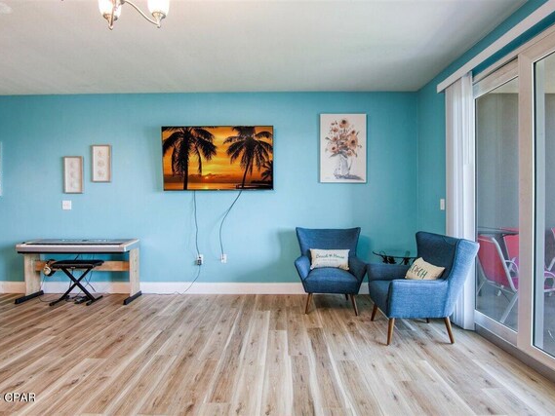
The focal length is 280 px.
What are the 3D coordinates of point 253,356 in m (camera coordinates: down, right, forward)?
(1.16, -0.19, 2.18)

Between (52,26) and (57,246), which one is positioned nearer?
(52,26)

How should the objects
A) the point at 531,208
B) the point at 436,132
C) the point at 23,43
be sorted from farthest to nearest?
the point at 436,132 > the point at 23,43 > the point at 531,208

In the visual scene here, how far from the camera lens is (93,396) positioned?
68.5 inches

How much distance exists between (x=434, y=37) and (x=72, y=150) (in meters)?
4.35

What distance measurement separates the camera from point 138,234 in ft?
12.2

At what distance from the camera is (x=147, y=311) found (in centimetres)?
310

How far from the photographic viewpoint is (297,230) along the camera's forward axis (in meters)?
3.44

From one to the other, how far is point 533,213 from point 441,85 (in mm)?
1587

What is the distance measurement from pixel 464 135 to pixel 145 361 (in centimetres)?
337

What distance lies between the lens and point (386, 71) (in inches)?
120

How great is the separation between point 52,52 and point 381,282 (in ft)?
12.6

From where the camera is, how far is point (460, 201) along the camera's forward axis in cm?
266

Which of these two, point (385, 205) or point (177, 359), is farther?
point (385, 205)

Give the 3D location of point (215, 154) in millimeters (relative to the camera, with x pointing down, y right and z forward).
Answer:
(-680, -792, 3536)

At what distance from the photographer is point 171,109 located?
12.1 feet

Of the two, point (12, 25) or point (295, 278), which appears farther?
point (295, 278)

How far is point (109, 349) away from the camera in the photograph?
7.52 ft

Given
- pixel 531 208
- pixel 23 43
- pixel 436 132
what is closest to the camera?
pixel 531 208

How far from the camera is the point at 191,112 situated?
3.67m

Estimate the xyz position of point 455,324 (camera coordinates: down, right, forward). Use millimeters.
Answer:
(1155, 1762, 2755)

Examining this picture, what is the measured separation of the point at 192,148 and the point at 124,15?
161cm

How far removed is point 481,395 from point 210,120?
3709 mm
